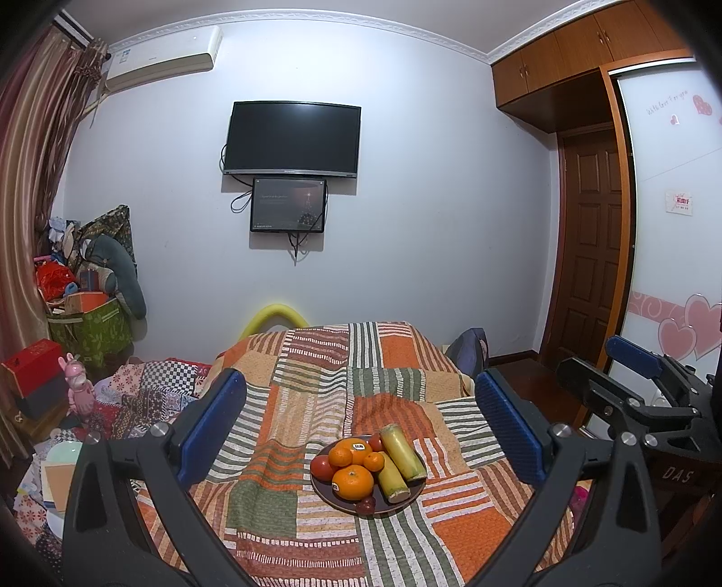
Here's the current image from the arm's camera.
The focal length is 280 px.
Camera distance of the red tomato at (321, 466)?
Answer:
~37 centimetres
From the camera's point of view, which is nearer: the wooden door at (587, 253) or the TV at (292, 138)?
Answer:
The TV
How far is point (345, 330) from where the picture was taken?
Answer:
~92 centimetres
